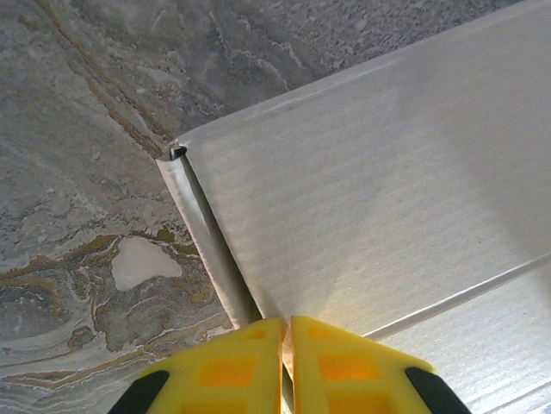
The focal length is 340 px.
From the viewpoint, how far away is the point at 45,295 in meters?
0.107

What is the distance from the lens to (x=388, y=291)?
0.107 metres

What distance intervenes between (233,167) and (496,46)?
9.3cm

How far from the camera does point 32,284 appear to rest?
0.344 feet

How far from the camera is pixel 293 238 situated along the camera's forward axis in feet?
0.329

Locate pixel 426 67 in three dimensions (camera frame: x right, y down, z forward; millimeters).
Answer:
(46, -44, 105)

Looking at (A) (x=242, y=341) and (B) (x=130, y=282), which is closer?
(A) (x=242, y=341)

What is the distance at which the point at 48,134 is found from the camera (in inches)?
3.72

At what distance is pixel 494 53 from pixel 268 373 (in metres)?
0.117

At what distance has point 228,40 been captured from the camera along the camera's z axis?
9.7cm

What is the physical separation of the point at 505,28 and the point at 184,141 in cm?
10.8

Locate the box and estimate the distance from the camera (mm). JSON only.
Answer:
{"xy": [370, 190], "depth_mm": 102}

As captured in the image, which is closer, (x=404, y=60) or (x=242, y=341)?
(x=242, y=341)

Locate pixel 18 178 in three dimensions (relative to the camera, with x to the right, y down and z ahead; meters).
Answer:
(-0.075, -0.008, 0.096)

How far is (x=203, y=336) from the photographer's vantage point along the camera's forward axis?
4.80 inches

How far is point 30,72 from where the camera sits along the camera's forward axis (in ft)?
0.294

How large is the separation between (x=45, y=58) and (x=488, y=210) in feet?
0.458
